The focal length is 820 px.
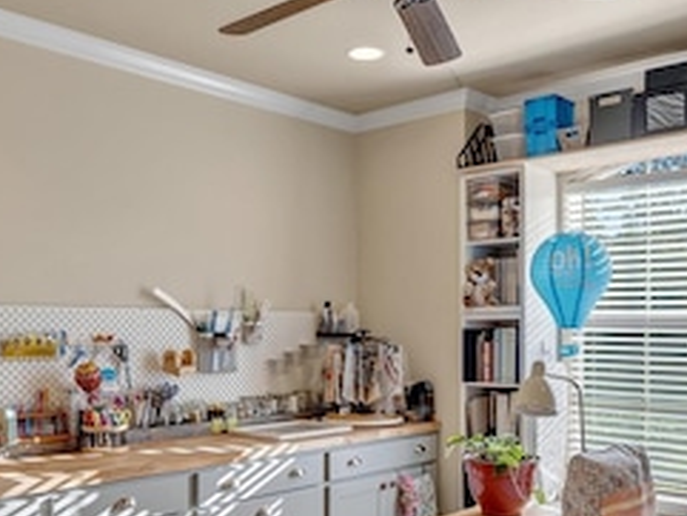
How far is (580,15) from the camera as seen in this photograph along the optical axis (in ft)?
11.0

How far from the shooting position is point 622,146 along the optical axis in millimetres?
3773

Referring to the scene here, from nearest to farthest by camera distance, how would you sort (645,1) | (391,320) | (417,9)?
(417,9) → (645,1) → (391,320)

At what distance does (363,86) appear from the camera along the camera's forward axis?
4.32 meters

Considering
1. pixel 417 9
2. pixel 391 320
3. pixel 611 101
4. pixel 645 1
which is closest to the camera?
pixel 417 9

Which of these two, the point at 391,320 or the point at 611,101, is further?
the point at 391,320

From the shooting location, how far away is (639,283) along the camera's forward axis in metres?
3.98

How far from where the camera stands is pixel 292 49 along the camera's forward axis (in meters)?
3.75

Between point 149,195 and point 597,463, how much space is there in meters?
2.46

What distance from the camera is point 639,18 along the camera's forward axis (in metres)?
3.41

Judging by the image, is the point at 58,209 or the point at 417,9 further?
the point at 58,209

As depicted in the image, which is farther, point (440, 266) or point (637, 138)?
point (440, 266)

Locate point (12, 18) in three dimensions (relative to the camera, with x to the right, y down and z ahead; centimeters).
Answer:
(-131, -94, 341)

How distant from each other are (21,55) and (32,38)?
9cm

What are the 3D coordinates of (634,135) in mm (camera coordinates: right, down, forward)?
(1324, -543, 3739)

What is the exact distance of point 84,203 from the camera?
3.66 metres

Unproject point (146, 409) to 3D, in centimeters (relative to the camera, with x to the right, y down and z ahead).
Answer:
(-90, 71, 374)

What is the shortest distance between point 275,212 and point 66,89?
124 centimetres

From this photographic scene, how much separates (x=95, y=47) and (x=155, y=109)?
15.5 inches

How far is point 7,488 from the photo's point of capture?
268cm

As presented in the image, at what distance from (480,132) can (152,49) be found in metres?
1.69

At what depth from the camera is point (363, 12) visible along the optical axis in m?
3.29

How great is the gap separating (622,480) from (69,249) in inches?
97.5
